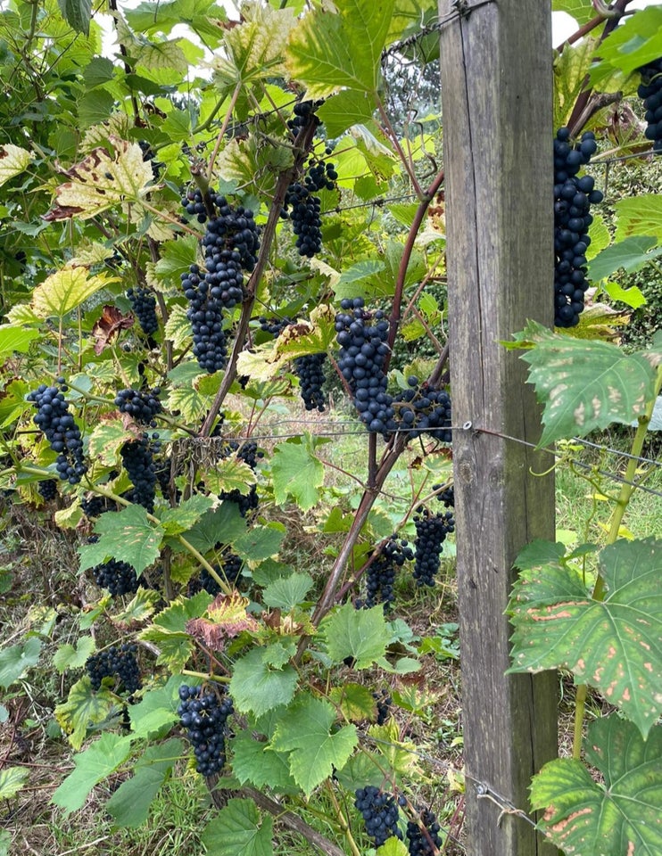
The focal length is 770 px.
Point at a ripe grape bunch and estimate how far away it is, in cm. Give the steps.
Position in the image: (572, 224)
Opposite edges: (568, 131), (568, 325)
Size in the image = 325 - 131 = 194 px
Real size ≈ 18.1 cm
Depth = focal length * real size / size in the image = 770 * 18.1 / 194 = 71.8 cm
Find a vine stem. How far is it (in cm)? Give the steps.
Position in the image: (260, 271)
Opposite edges: (206, 434), (308, 124)
Size in the image = sqrt((308 - 206)^2 + (434 - 124)^2) = 326 px
Real size ≈ 44.3 cm
Depth = focal length * real size / size in the image = 770 * 44.3 / 326 = 104.6 cm
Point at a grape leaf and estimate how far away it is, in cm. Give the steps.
Position in the image: (312, 741)
Opposite edges: (305, 695), (319, 782)
Size in the image = sqrt((319 - 305)^2 + (782 - 695)^2) = 88 px
Real size ≈ 9.9 cm
Depth = focal length * real size / size in the image = 770 * 9.9 / 88 = 86.6 cm
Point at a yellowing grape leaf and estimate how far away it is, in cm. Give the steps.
Position in the image: (103, 182)
Opposite edges: (44, 217), (142, 159)
Size in the image = sqrt((142 - 44)^2 + (217 - 159)^2) = 114 px
Real size ≈ 13.7 cm
Depth = focal length * real size / size in the image = 770 * 13.7 / 114 = 92.5 cm
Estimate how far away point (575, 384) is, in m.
0.587
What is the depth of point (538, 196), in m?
0.685
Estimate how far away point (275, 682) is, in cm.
88.4
